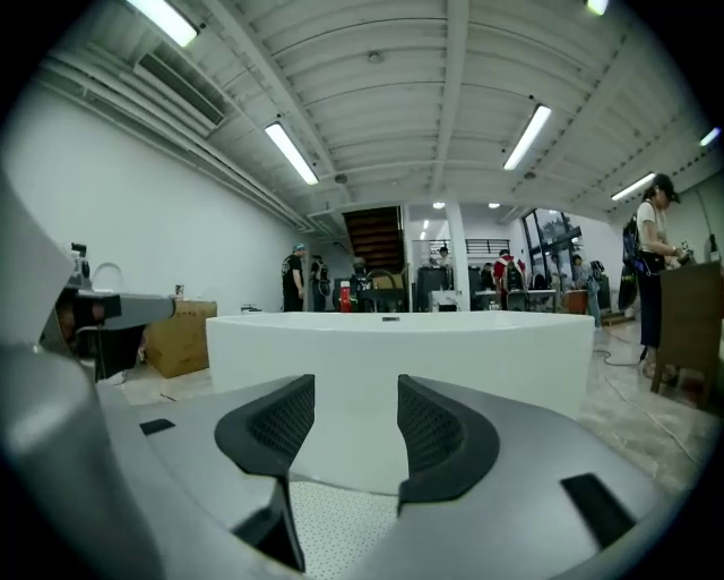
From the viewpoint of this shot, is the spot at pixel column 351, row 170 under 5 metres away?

Yes

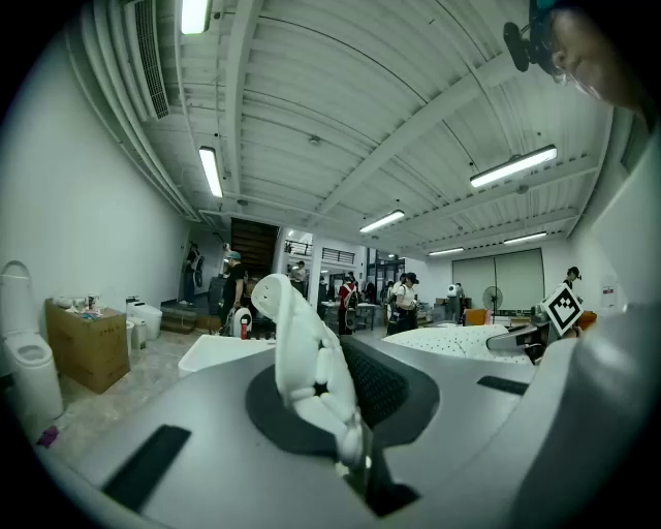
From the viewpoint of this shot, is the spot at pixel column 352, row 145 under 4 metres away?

Yes

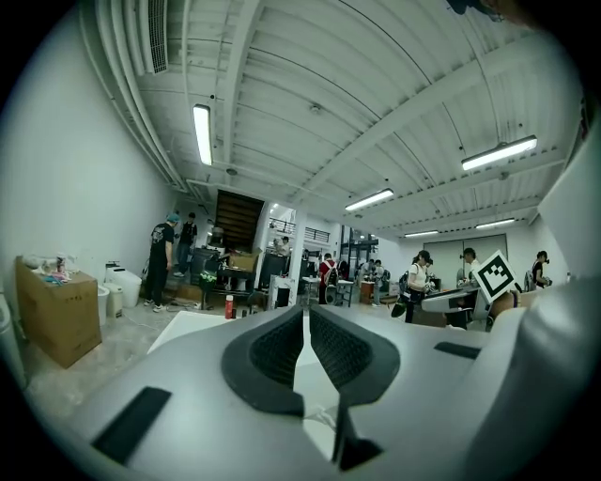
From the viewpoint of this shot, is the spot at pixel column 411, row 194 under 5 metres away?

Yes

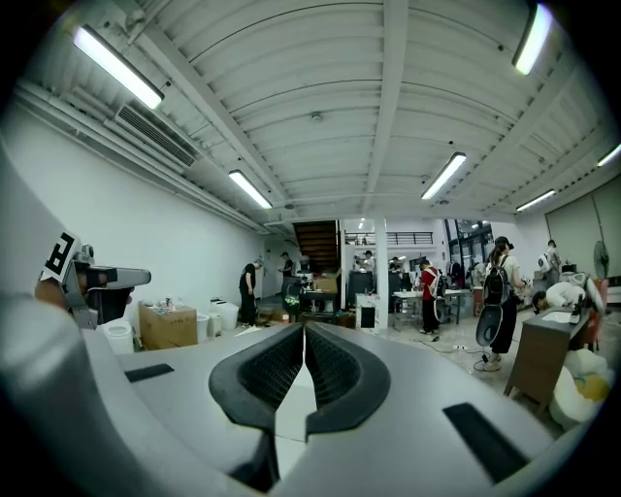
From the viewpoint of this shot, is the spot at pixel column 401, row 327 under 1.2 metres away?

No

